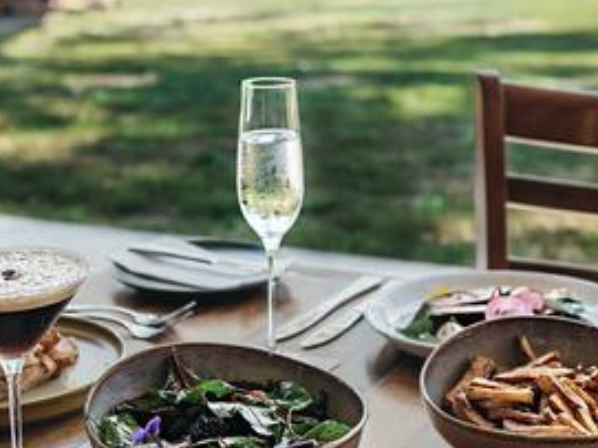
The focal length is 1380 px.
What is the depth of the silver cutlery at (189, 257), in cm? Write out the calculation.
Opposite edges: (133, 244), (264, 271)
Physical size ≈ 16.5 cm
Size in the image = √((264 - 133)² + (271 - 244)²) = 134 px
Distance from the camera = focal length × physical size / size in the image = 1380 × 16.5 / 134 = 169.9 cm
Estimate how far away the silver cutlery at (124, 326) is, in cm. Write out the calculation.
Opposite edges: (68, 314), (165, 335)
Physical size ≈ 10.7 cm
Size in the image = √((165 - 68)² + (335 - 314)²) = 99 px
Distance from the camera = focal length × physical size / size in the image = 1380 × 10.7 / 99 = 149.2 cm
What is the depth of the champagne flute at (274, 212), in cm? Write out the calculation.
Opposite edges: (271, 76), (269, 349)
Physical size ≈ 25.2 cm
Size in the image = √((271 - 269)² + (349 - 76)²) = 273 px
Distance from the camera = focal length × physical size / size in the image = 1380 × 25.2 / 273 = 127.4 cm
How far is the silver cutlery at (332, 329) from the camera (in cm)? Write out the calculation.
Opposite edges: (300, 350), (365, 309)
Physical size ≈ 8.2 cm
Size in the image = √((365 - 300)² + (350 - 309)²) = 77 px
Distance from the camera = focal length × physical size / size in the image = 1380 × 8.2 / 77 = 147.0 cm
